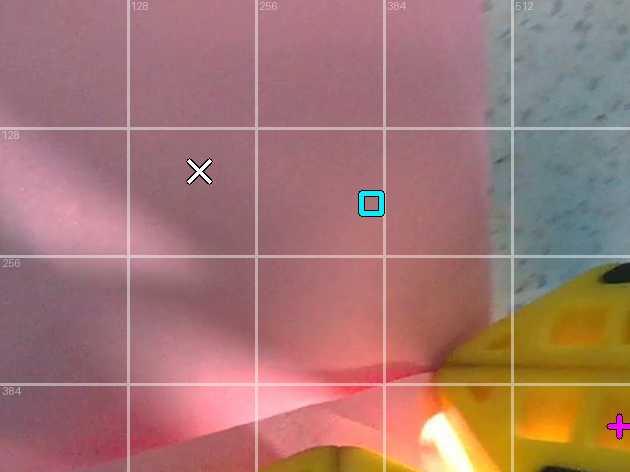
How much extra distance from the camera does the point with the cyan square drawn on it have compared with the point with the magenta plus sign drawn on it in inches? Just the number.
0.9
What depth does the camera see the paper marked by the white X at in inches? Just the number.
3.5
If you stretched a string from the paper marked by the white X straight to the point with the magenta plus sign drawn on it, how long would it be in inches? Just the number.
2.9
